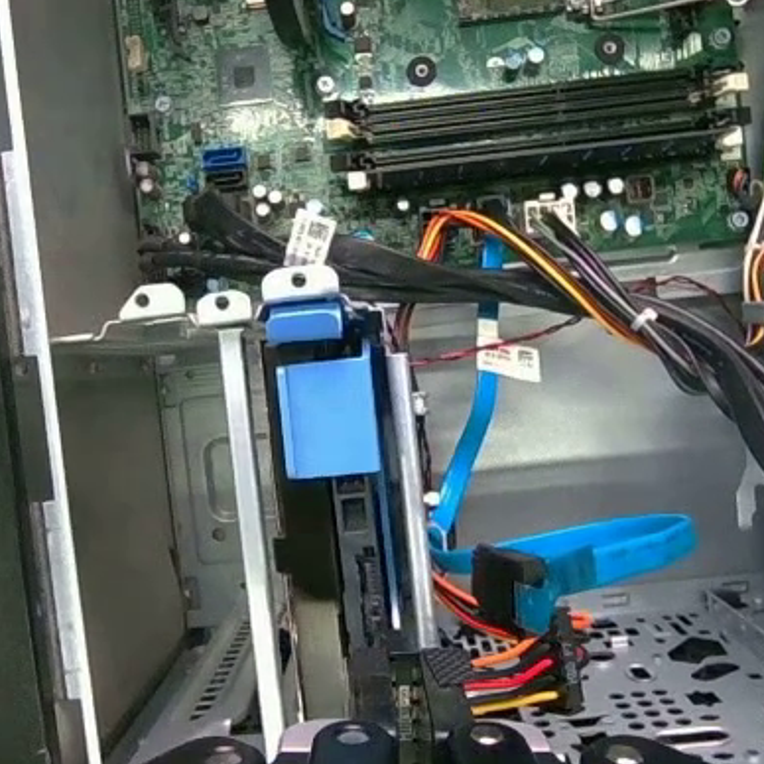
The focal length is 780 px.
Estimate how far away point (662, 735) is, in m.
0.228
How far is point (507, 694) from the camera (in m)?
0.176
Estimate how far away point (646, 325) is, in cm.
25.4
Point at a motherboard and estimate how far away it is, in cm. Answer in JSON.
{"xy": [371, 65], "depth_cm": 31.5}
